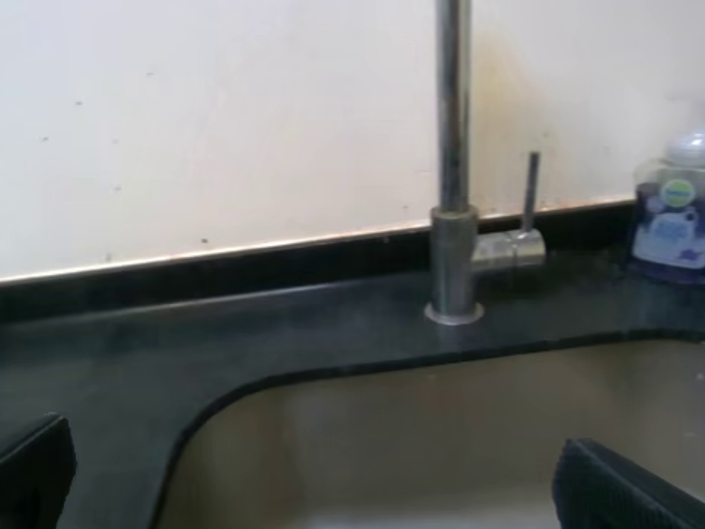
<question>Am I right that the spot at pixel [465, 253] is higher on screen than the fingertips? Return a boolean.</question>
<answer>True.</answer>
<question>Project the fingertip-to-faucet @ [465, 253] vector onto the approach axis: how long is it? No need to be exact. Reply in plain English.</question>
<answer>29 centimeters ahead.</answer>
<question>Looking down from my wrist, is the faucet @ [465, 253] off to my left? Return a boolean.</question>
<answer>false</answer>
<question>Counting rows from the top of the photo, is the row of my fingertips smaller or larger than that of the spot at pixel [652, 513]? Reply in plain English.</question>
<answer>The row number is smaller for the fingertips.</answer>
